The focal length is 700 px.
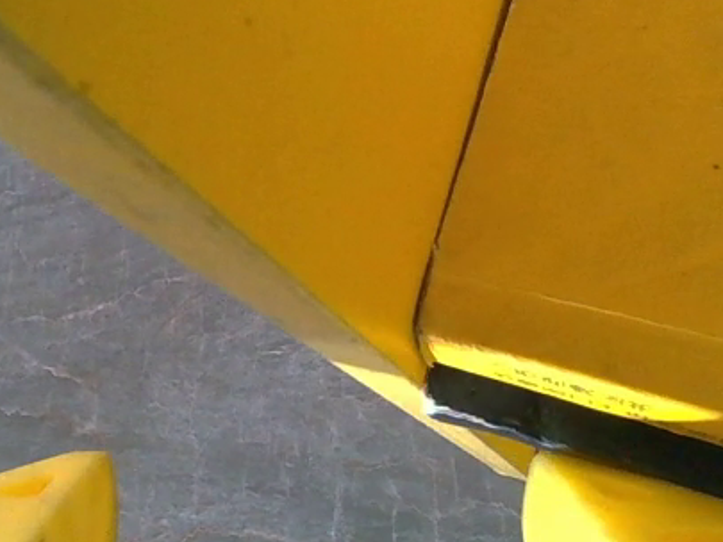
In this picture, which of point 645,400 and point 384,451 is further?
point 384,451

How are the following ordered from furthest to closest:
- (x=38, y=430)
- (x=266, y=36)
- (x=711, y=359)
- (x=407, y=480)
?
(x=38, y=430) → (x=407, y=480) → (x=711, y=359) → (x=266, y=36)

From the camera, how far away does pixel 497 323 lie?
0.079m

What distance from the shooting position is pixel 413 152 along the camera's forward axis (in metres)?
0.073

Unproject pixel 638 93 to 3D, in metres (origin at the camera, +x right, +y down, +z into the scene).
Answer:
(0.032, -0.021, 0.082)

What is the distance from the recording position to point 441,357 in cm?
8.8

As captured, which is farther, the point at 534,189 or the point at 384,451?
the point at 384,451

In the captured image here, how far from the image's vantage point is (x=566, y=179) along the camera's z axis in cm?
8.1

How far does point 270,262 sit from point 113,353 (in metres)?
0.267

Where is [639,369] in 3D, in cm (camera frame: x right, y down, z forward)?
(2.9, 1.0, 7.5)

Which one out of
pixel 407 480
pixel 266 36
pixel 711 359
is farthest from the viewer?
pixel 407 480

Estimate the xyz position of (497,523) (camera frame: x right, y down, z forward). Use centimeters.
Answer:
(4.3, 8.1, 23.4)

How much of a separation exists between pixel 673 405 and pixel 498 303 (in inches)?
0.79

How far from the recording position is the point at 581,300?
0.078 metres

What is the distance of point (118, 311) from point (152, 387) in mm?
42

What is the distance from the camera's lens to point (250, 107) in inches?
1.88

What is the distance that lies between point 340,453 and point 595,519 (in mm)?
187

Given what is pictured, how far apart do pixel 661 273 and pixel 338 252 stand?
0.118 ft

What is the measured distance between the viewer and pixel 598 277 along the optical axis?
7.8 cm

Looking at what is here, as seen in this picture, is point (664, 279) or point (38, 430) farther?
point (38, 430)

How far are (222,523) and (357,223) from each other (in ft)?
0.732

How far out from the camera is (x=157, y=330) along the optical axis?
0.974 ft

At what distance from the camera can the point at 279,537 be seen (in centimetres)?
25.3
